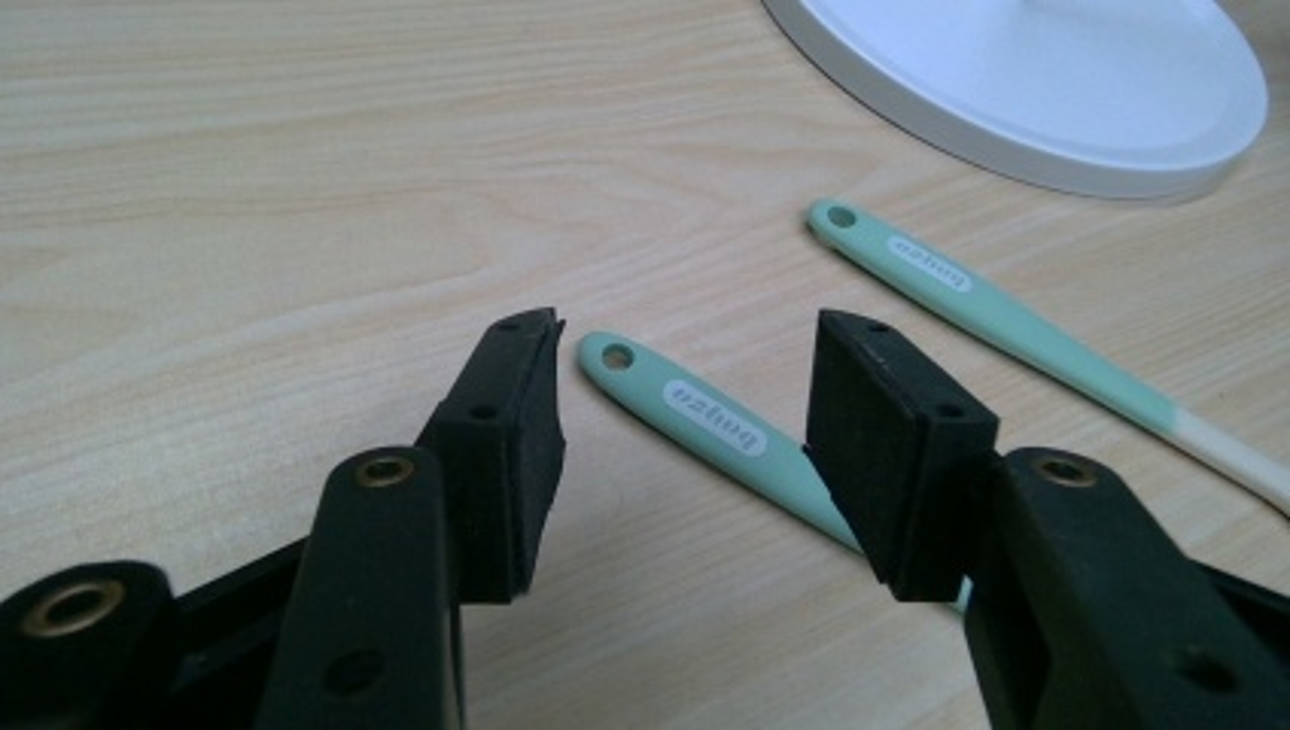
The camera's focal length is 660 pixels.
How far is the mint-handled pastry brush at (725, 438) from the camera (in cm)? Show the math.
True span ≈ 1.4 cm
Endpoints: (709, 465), (745, 408)
Span in pixels = √((745 - 709)² + (465 - 408)²) = 67 px
Depth = focal length × true span / span in pixels = 660 × 1.4 / 67 = 13.8 cm
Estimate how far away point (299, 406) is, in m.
0.131
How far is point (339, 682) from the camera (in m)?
0.049
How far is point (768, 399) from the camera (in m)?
0.152
